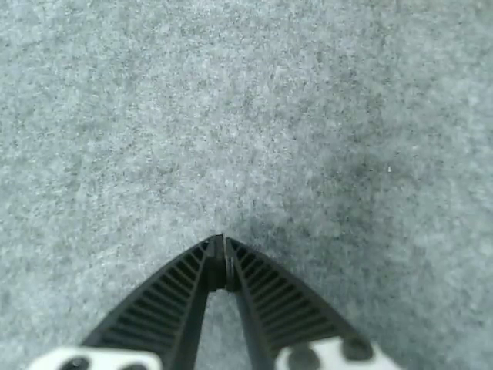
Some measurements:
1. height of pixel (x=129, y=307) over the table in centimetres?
Its height is 6.4 centimetres.
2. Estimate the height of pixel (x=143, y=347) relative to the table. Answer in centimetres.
It's 7.5 centimetres up.
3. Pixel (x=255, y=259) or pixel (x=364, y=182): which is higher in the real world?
It's pixel (x=255, y=259).
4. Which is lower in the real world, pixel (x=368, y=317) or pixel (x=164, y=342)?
It's pixel (x=368, y=317).
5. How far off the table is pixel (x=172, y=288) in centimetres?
It's 5.4 centimetres up.
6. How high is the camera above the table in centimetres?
The camera is at 15.8 centimetres.
